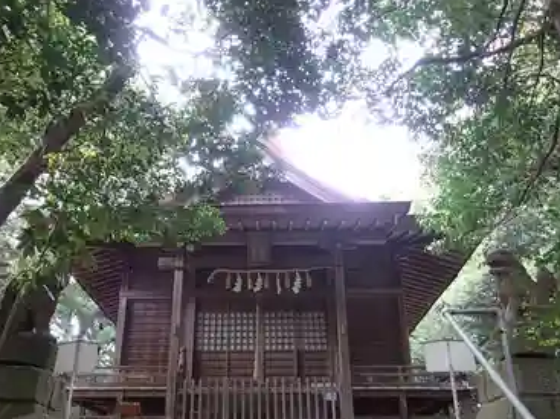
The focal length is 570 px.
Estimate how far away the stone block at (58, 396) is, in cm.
428.1
